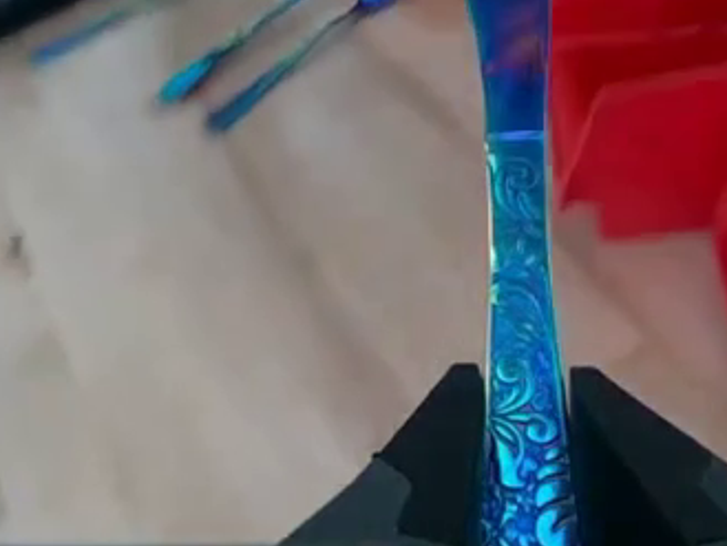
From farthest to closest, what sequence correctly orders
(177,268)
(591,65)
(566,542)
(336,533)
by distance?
(177,268), (591,65), (566,542), (336,533)

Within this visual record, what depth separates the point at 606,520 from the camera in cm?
7.9

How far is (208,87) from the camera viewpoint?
0.460 metres

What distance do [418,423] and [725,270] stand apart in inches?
8.88

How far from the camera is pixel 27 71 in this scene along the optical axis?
1.689ft

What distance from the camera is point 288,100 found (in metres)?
0.436

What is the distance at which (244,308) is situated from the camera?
35.4cm

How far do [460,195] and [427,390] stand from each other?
108 millimetres

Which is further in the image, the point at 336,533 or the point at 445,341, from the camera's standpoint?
the point at 445,341

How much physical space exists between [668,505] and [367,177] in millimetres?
330

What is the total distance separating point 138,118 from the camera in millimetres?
459

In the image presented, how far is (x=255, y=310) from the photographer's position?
1.153 feet

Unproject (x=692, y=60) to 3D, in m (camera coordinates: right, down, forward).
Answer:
(0.157, -0.102, 0.325)

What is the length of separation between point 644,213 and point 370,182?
0.473 ft

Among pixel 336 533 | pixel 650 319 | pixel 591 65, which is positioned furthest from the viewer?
pixel 591 65

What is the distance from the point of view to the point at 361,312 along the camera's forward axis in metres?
0.337

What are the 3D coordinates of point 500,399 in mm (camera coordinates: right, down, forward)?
(19, 17, 96)

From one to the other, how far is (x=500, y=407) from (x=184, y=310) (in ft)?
0.942

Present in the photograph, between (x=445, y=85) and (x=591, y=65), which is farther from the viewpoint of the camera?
(x=445, y=85)

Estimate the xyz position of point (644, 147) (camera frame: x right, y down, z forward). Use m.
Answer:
(0.107, -0.048, 0.263)

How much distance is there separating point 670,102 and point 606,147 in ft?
0.097

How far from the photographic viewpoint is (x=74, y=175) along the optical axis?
44.1cm

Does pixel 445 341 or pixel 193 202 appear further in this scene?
pixel 193 202
